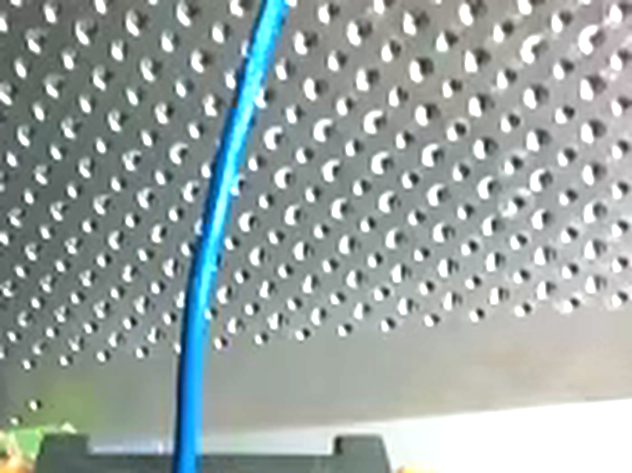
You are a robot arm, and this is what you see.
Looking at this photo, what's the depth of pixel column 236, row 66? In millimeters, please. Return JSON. {"value_mm": 423}
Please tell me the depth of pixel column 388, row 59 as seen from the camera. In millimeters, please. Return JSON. {"value_mm": 421}
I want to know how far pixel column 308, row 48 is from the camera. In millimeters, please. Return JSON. {"value_mm": 420}
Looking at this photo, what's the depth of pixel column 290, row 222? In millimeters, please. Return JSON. {"value_mm": 471}
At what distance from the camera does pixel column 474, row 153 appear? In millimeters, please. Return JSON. {"value_mm": 447}
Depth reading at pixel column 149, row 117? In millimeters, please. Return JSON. {"value_mm": 439}
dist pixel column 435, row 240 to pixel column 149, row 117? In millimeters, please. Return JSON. {"value_mm": 133}
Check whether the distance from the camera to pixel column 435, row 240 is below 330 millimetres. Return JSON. {"value": false}
